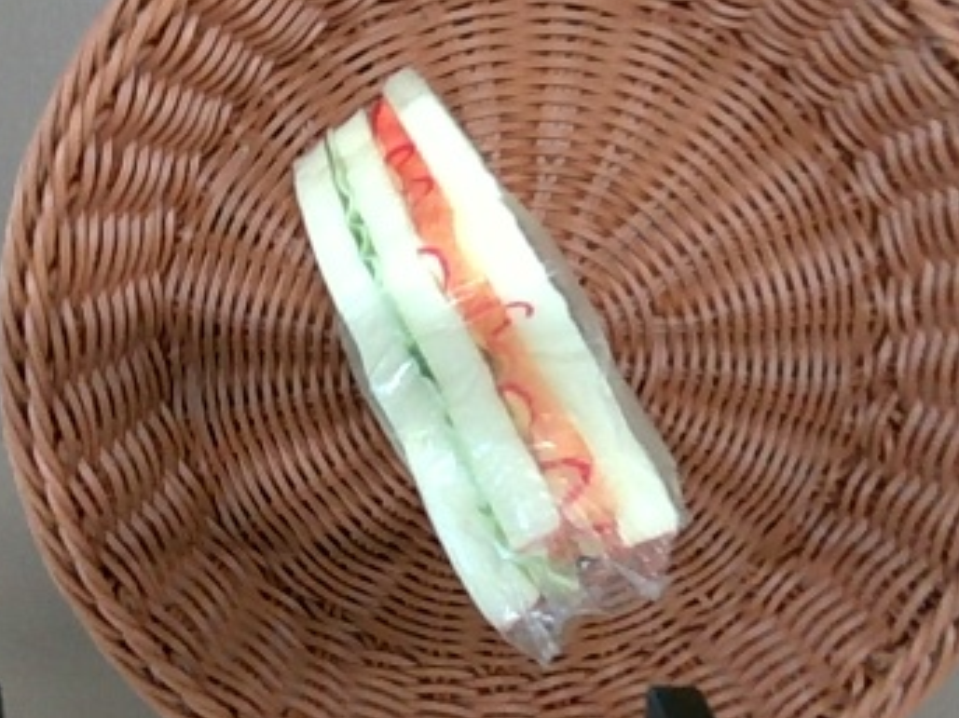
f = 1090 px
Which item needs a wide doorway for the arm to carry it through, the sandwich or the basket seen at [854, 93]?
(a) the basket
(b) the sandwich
(a)
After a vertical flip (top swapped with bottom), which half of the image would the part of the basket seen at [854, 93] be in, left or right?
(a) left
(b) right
(b)
